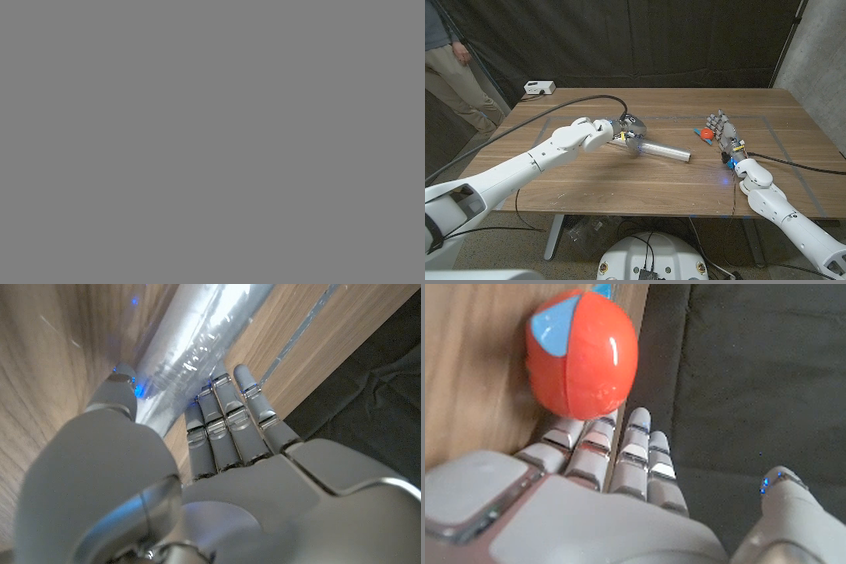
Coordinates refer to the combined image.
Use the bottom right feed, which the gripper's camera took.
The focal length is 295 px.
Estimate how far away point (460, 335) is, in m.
0.088
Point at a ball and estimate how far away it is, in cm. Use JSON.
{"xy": [582, 352], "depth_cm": 11.4}
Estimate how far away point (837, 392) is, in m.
0.561
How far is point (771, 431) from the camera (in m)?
0.561
